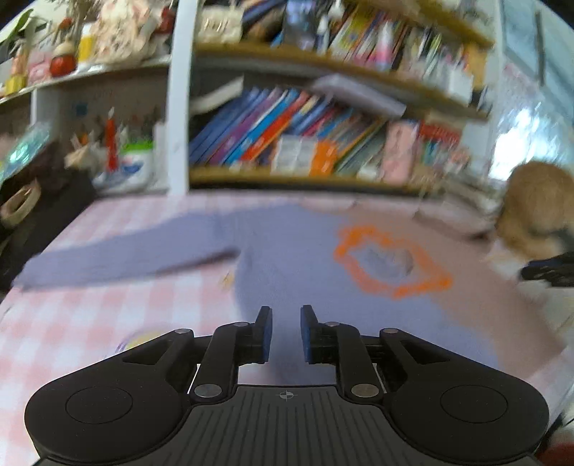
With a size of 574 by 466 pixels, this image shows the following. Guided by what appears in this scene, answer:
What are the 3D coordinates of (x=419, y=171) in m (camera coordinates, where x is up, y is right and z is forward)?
(0.215, 0.375, 0.674)

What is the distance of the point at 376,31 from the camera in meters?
0.495

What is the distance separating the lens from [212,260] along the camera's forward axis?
26.9cm

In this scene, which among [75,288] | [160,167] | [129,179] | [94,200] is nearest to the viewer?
[75,288]

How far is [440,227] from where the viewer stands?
417 millimetres

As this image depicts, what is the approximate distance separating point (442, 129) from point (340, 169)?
397mm

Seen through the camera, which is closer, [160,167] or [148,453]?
[148,453]

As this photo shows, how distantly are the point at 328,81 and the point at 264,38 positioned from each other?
18.4 cm

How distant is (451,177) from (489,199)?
149mm

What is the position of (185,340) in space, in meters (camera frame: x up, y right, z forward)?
(-0.033, -0.036, 0.085)

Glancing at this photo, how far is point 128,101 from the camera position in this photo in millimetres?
559

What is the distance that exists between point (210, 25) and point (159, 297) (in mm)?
519

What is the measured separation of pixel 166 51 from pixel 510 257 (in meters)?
0.802

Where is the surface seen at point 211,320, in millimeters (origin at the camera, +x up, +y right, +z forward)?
(-57, -59, 197)

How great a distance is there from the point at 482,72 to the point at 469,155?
31.1 cm

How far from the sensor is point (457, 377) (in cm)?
5.6

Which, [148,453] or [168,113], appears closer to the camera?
[148,453]

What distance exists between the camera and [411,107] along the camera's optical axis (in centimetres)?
67.8

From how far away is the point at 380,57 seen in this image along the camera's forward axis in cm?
51.3

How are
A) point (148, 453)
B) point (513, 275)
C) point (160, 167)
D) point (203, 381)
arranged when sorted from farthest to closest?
1. point (160, 167)
2. point (513, 275)
3. point (203, 381)
4. point (148, 453)

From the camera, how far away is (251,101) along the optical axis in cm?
54.8

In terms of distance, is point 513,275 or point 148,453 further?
point 513,275

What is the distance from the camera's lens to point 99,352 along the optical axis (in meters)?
0.149
